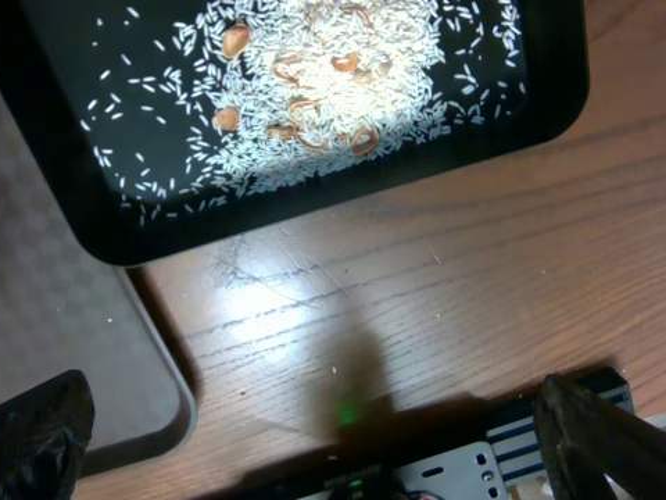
z offset pixel (6, 389) from pixel (512, 25) (m):
0.06
pixel (18, 410) range from camera (m):
0.07
farther from lens, pixel (523, 59) or pixel (360, 304):
pixel (360, 304)
depth at pixel (192, 347) (m):
0.31
range pixel (512, 25) to pixel (523, 59) (m):
0.02
estimated 3D distance, pixel (192, 347) to pixel (18, 410) (m):
0.25
